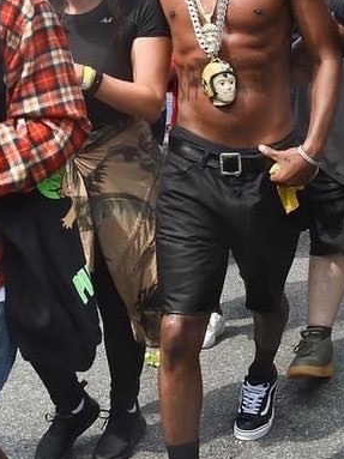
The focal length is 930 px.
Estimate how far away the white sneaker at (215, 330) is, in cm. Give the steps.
Opposite edges: (218, 312), (207, 349)
Physical span across the line of sight ≈ 19.3 cm
Span in the image = √((218 − 207)² + (349 − 312)²) = 39 px
Distance from the camera = focal length × physical span ÷ span in the image = 930 × 19.3 ÷ 39 = 460.2 cm
